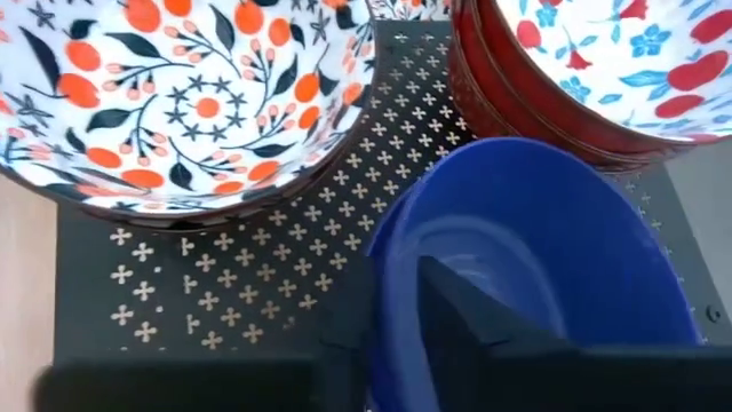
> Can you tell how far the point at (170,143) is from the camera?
Estimated at 0.149m.
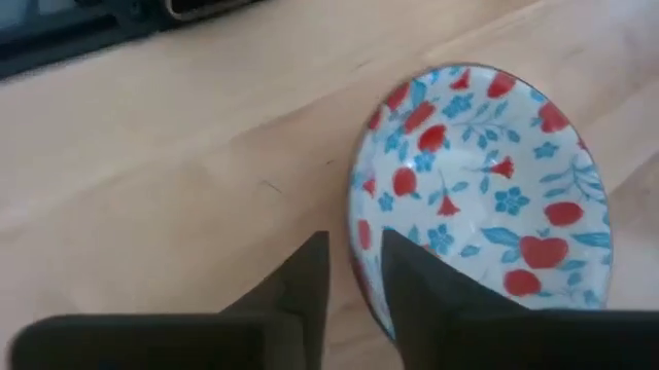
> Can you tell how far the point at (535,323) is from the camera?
Estimated at 0.041m.
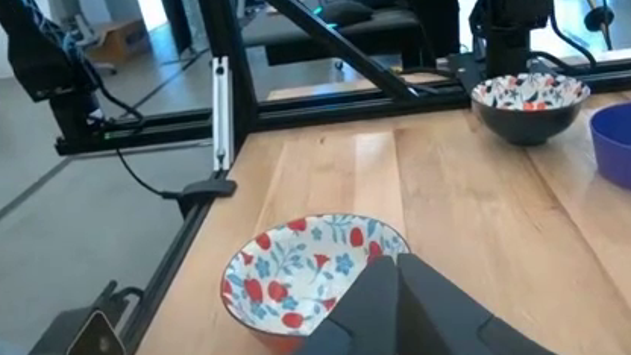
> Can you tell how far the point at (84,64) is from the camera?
Estimated at 0.692m.
